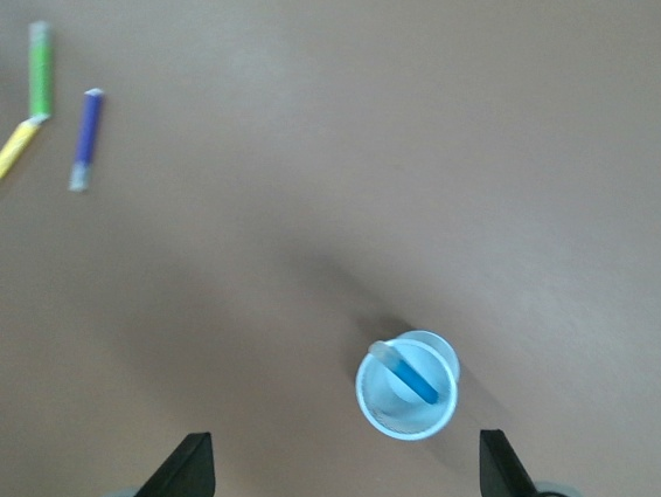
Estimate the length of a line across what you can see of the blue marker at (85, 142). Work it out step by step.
Actual size ≈ 13.6 cm
Opposite edges: (77, 191), (94, 89)
Size in pixels = √((94 − 77)² + (191 − 89)²) = 103 px
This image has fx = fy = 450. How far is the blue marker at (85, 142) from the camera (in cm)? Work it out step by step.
Depth = focal length × actual size / size in pixels = 450 × 13.6 / 103 = 59.4 cm
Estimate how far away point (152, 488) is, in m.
0.12
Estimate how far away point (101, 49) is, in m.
0.60
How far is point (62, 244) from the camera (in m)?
0.61
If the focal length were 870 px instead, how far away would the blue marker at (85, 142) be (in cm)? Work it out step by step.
Depth = focal length × actual size / size in pixels = 870 × 13.6 / 103 = 114.9 cm
